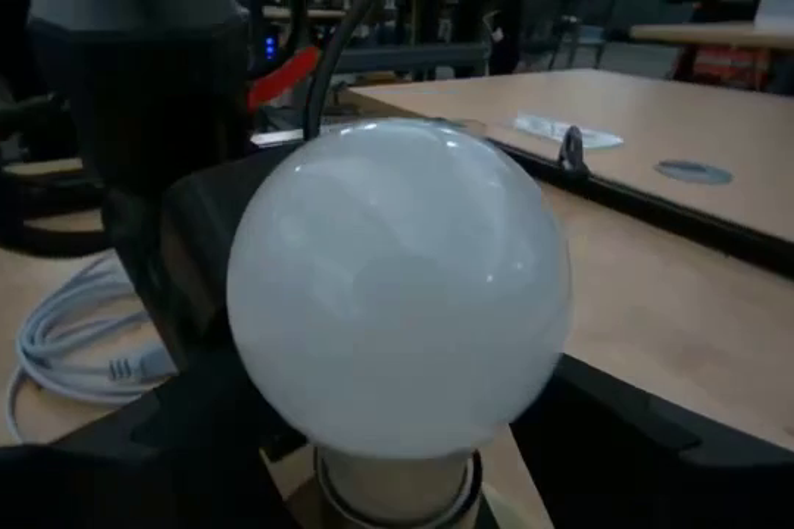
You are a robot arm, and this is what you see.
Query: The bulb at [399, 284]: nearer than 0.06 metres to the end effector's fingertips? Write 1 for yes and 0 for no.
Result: 1
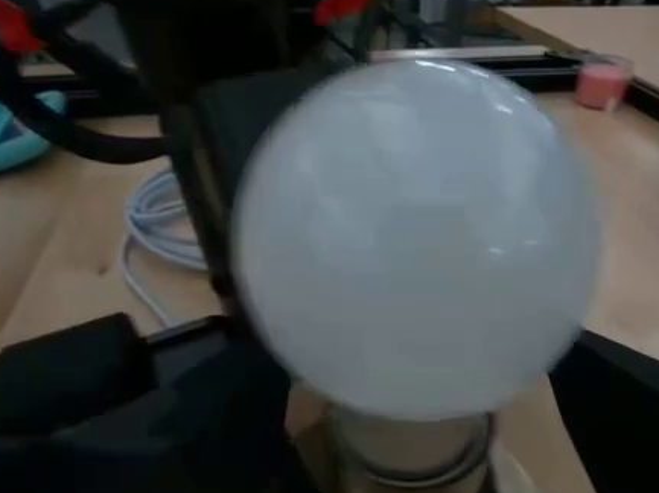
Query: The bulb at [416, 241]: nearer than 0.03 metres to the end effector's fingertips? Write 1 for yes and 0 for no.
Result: 0
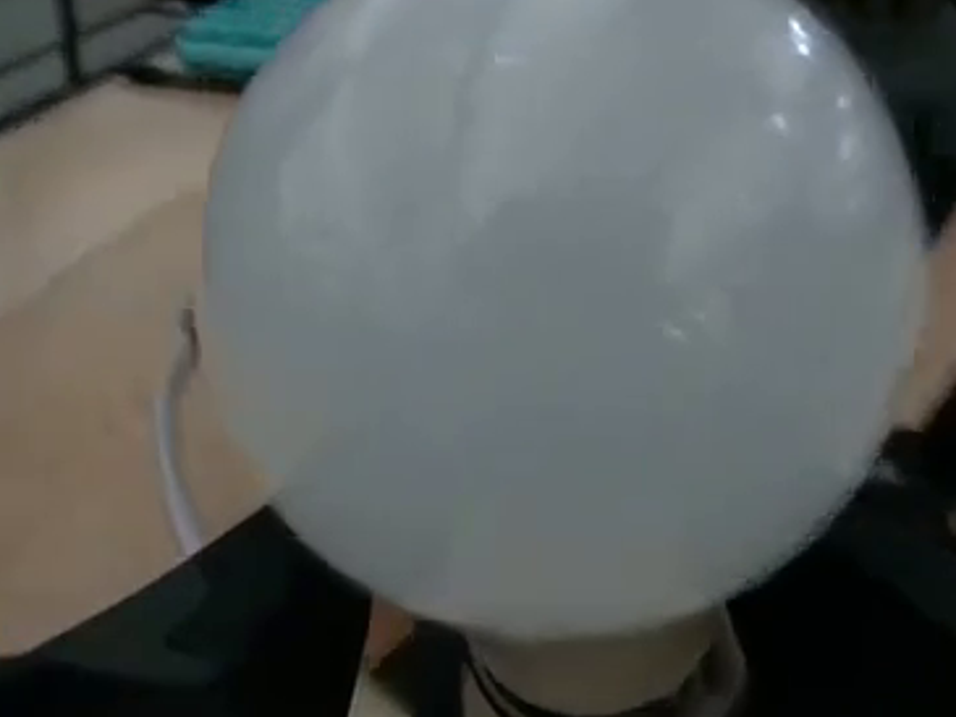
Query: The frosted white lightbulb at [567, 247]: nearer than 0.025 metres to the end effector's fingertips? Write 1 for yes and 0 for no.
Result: 0
